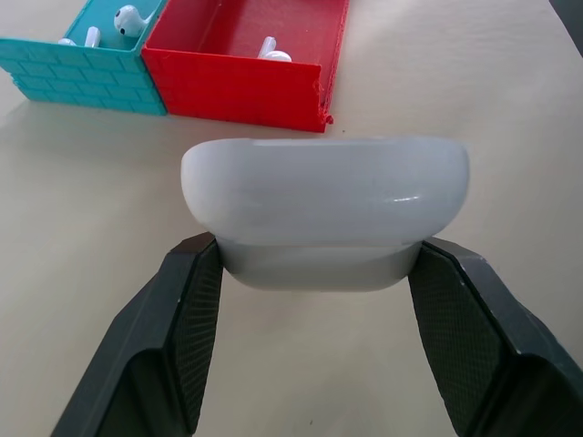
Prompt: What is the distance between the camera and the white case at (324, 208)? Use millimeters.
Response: 71 millimeters

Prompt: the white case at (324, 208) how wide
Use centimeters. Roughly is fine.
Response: 5 centimeters

